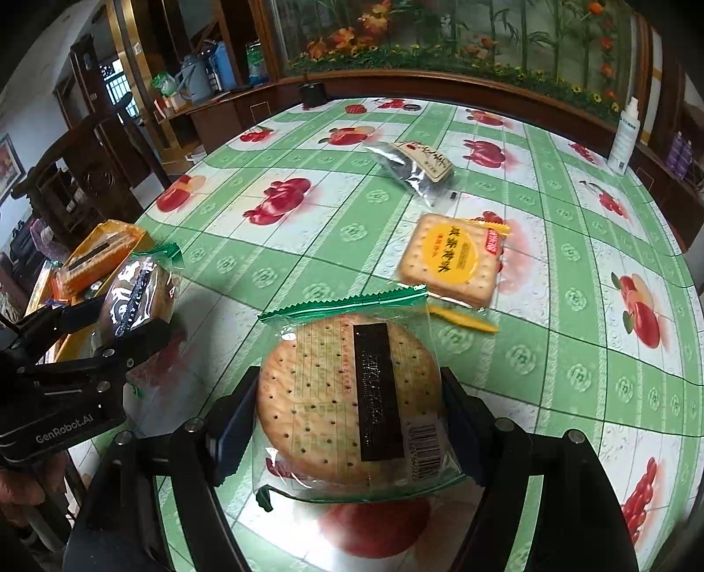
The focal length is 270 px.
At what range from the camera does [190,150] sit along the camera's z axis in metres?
1.64

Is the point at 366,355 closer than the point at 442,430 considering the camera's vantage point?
No

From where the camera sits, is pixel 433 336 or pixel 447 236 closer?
pixel 433 336

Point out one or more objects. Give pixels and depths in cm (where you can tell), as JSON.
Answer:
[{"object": "silver snack pouch", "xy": [418, 167], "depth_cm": 23.5}, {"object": "square biscuit pack", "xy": [453, 260], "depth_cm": 17.6}, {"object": "yellow box", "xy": [105, 246]}]

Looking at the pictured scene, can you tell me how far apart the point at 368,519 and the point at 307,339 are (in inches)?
4.07

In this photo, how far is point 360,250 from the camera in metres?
0.22

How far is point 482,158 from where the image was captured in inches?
11.99

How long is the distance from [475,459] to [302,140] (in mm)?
446

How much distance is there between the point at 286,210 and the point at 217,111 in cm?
143.5

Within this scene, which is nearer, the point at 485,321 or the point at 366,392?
the point at 366,392

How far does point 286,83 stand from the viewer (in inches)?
42.69

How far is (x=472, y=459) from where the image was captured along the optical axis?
66mm

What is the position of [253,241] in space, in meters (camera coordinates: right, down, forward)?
(-0.094, -0.043, 0.245)

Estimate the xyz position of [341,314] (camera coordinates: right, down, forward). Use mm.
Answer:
(-5, 13, 122)

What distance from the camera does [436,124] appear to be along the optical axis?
15.19 inches

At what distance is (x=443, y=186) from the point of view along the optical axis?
0.25m

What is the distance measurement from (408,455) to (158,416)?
0.591ft

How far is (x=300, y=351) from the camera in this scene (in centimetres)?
11.0
